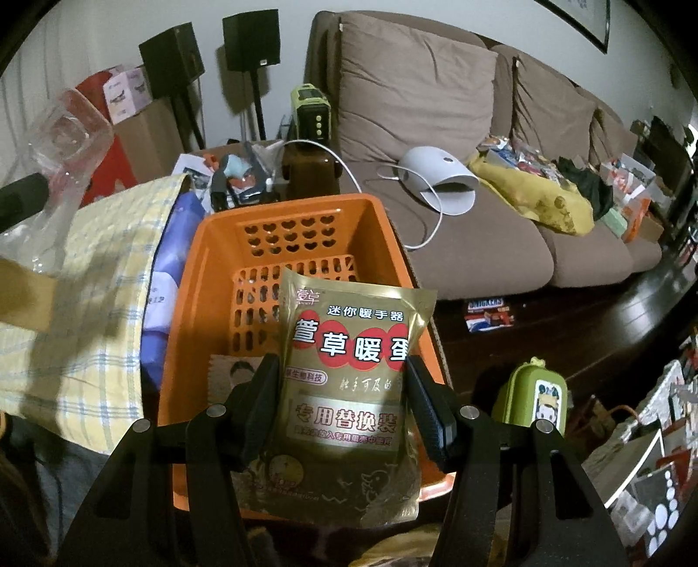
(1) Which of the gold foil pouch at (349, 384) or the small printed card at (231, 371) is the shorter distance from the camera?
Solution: The gold foil pouch
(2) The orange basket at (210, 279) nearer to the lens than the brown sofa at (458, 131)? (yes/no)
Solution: Yes
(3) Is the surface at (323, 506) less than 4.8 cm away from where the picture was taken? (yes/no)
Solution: No
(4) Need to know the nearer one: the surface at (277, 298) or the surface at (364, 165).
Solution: The surface at (277, 298)
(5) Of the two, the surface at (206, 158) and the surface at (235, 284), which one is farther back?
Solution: The surface at (206, 158)
